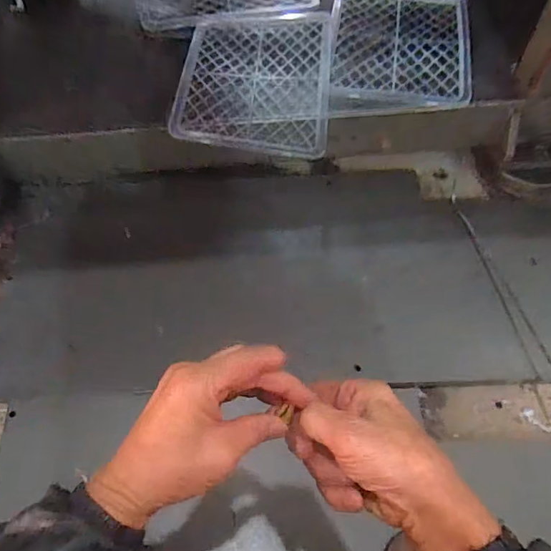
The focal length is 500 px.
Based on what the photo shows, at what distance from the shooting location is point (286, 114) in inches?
41.09

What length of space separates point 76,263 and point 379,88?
0.751 meters

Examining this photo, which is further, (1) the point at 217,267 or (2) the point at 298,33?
(2) the point at 298,33

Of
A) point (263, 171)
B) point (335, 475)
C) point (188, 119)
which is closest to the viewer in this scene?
point (335, 475)

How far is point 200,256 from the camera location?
1060 millimetres

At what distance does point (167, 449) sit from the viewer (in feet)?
0.970

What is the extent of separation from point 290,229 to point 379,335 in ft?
1.029

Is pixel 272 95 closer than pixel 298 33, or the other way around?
pixel 272 95

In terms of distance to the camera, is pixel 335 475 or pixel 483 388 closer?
pixel 335 475

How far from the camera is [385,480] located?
298 millimetres

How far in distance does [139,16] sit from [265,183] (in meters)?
0.533

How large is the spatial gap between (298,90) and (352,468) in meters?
0.920

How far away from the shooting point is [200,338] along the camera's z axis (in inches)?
37.60

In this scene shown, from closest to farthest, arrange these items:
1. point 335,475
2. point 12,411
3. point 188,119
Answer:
1. point 335,475
2. point 12,411
3. point 188,119

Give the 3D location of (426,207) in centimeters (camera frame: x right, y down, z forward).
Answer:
(33.8, -15.0, 116.4)

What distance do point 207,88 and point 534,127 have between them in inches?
27.31

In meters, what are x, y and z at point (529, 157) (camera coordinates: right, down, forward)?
(0.547, -0.251, 1.147)

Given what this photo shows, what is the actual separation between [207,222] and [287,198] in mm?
185

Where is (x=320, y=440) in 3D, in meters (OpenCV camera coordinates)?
(0.029, 0.109, 0.321)

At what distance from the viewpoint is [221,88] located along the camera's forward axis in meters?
1.074

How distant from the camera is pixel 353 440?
30.5cm

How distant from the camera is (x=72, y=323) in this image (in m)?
0.877

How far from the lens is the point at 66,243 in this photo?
106.5cm
